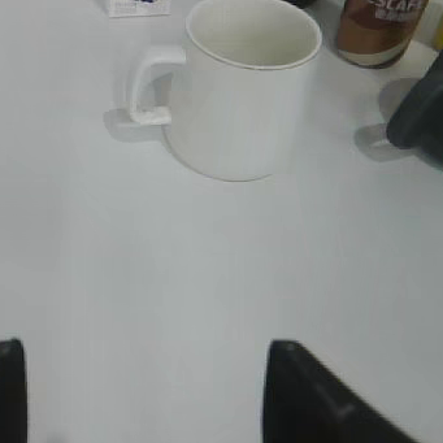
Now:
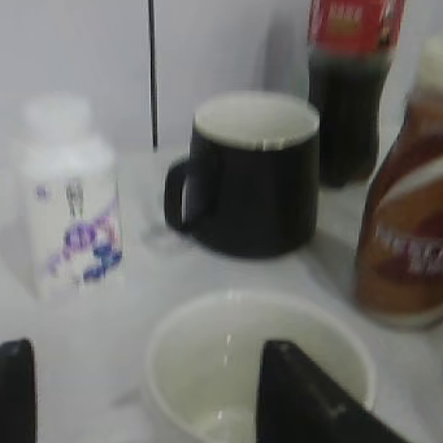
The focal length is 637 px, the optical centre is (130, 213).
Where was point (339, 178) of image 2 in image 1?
out of view
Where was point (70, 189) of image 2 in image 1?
out of view
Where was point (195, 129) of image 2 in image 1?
out of view
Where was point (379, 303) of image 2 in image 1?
[349, 44]
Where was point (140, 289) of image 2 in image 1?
[180, 16]
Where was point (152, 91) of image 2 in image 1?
out of view
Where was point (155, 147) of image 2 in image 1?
out of view
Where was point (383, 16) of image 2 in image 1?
out of view
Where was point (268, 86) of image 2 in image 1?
out of view
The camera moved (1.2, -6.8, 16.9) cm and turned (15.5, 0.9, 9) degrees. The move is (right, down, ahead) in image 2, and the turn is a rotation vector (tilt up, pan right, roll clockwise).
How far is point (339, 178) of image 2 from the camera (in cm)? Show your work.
Match in image 1: out of view, so can't triangulate
Depth by eye: about 49.5 cm
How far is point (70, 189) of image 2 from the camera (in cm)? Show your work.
Match in image 1: out of view, so can't triangulate
Depth by eye: about 35.5 cm
